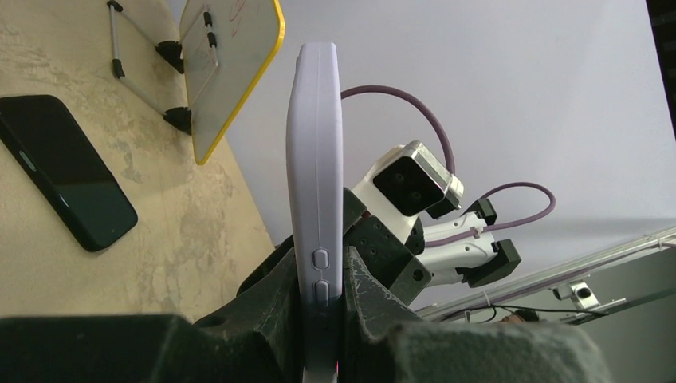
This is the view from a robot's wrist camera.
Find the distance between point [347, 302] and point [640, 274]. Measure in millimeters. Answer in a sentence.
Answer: Between point [347, 302] and point [640, 274], the distance is 1015 mm.
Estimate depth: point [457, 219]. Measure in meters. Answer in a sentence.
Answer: The camera sees point [457, 219] at a depth of 0.449 m.
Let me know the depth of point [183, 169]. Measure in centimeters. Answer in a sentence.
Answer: Point [183, 169] is at a depth of 54.1 cm.
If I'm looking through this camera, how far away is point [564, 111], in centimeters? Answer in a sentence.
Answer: From the viewpoint of this photo, point [564, 111] is 74.3 cm away.
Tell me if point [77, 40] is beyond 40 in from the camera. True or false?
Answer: False.
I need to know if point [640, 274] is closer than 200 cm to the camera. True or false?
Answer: True.
